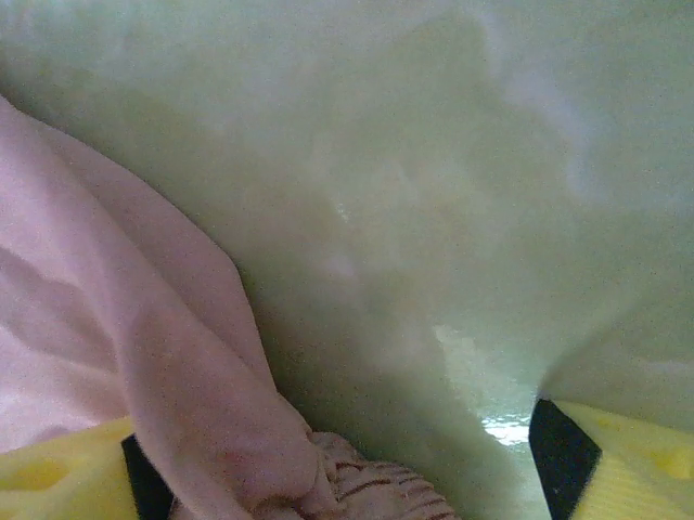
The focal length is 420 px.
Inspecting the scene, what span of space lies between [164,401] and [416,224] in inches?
2.40

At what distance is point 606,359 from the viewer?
0.273 ft

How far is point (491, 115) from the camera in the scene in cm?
7.8

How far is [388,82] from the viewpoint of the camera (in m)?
0.084

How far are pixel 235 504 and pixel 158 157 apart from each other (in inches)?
3.37

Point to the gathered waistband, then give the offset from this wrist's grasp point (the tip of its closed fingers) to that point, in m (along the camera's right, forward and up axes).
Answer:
[374,488], offset (0.004, 0.000, -0.014)

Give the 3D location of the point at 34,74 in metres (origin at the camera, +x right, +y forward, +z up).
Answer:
(-0.091, 0.120, 0.054)

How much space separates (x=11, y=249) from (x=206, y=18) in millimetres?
79

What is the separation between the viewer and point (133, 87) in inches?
4.25

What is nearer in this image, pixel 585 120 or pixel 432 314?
pixel 585 120

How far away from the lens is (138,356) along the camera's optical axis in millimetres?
81

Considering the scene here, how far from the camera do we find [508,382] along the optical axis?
0.093 m

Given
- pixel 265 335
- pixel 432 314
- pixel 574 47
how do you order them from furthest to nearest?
1. pixel 265 335
2. pixel 432 314
3. pixel 574 47

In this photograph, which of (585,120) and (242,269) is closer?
(585,120)

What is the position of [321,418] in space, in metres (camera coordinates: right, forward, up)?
(-0.008, 0.117, -0.044)

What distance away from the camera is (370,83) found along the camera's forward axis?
0.085m

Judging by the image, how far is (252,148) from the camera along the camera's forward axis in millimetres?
100

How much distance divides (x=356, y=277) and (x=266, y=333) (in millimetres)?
33
